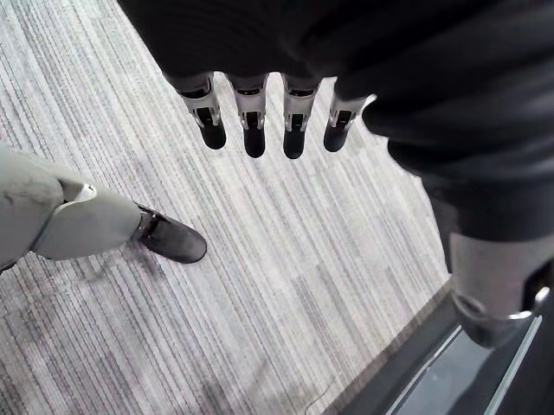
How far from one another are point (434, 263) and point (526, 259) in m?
0.810

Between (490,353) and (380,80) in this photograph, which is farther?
(490,353)

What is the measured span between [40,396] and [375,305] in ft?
2.101

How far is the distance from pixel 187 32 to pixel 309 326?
0.579 meters

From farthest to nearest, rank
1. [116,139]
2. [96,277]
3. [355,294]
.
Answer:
[355,294]
[116,139]
[96,277]

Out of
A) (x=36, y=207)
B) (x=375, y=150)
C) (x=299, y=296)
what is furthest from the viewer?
(x=375, y=150)

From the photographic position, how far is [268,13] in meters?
0.060

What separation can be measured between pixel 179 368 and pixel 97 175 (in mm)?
365

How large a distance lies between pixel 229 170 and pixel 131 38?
1.087ft

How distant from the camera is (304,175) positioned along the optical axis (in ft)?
2.120

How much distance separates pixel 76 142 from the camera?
465 mm

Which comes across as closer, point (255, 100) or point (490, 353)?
point (255, 100)

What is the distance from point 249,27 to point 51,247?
0.223 meters

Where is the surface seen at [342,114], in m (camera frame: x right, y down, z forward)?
(0.030, -0.054, 0.142)

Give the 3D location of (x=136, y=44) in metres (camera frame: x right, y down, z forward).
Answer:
(-0.306, -0.351, 0.542)

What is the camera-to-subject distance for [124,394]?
41.6 centimetres

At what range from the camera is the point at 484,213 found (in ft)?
0.228

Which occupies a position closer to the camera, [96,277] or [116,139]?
[96,277]

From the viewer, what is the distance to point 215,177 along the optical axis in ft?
1.816

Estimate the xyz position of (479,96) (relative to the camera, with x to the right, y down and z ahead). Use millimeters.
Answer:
(38, -23, 52)

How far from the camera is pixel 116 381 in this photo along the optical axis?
416mm

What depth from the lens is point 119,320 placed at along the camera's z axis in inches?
17.20

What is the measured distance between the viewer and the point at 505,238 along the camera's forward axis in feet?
0.233
